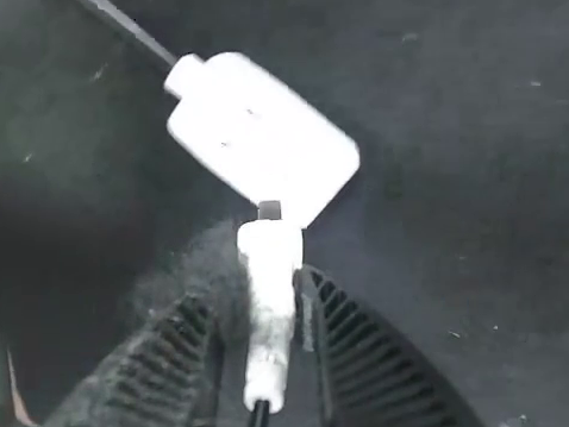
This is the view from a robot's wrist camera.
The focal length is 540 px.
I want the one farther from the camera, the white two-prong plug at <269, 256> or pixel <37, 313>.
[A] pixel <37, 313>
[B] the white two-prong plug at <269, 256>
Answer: [A] pixel <37, 313>
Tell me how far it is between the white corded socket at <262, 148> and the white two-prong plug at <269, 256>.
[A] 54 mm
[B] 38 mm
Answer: [B] 38 mm
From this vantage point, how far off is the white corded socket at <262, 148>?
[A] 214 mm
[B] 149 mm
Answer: [B] 149 mm
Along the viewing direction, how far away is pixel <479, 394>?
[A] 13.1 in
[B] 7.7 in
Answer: [B] 7.7 in
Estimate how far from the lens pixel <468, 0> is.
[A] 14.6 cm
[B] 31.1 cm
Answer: [A] 14.6 cm
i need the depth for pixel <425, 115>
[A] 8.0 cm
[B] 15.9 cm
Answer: [B] 15.9 cm
